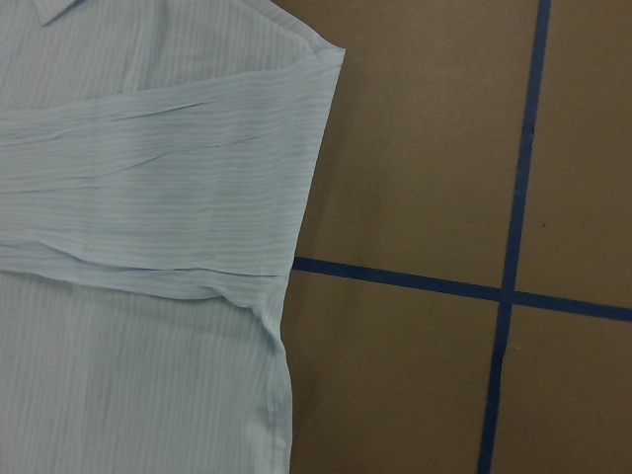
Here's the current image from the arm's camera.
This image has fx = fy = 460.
Prompt: camera to the surface at x=51, y=392 distance pls
Answer in a sentence.
Response: The surface at x=51, y=392 sits 323 mm from the camera.

Prompt: depth from camera for the surface at x=453, y=355
Answer in a sentence.
Response: The estimated depth of the surface at x=453, y=355 from the camera is 333 mm.

Prompt: what is distance of the surface at x=601, y=242 to the camera
Answer in a sentence.
Response: From the lens, the surface at x=601, y=242 is about 343 mm away.

Prompt: What's the camera's distance to the surface at x=574, y=64? Answer in a sentence.
Response: Looking through the camera, the surface at x=574, y=64 is about 355 mm away.

